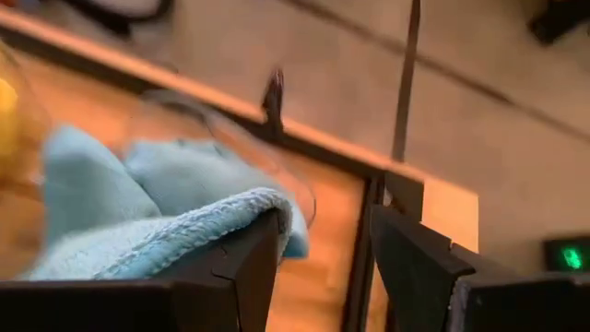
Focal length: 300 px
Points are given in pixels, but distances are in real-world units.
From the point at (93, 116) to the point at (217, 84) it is 44.4 inches.
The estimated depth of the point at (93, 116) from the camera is 12.9 inches.
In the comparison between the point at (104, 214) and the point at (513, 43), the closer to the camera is the point at (104, 214).
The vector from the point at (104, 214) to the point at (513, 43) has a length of 116.4 inches.
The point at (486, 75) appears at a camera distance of 81.4 inches.
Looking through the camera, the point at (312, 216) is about 14.4 inches away.
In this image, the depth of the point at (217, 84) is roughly 54.9 inches.
